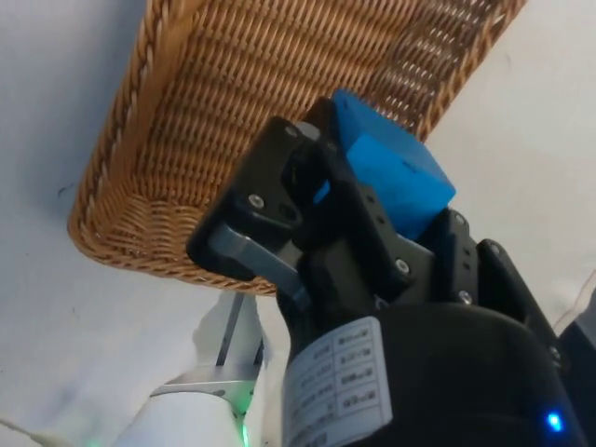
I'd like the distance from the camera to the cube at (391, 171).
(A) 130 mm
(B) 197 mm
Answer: B
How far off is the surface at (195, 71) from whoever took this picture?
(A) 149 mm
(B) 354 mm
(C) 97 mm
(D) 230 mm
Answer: B
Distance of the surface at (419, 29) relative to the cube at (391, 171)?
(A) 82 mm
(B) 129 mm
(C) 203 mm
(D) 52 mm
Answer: C
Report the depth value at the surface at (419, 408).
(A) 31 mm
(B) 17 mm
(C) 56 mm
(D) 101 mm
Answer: D
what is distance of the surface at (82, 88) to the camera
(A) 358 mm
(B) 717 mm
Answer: A
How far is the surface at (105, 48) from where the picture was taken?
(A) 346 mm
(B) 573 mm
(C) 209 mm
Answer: A
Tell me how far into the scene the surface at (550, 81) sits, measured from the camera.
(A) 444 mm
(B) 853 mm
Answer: A
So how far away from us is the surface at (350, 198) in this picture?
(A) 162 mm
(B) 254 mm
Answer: A
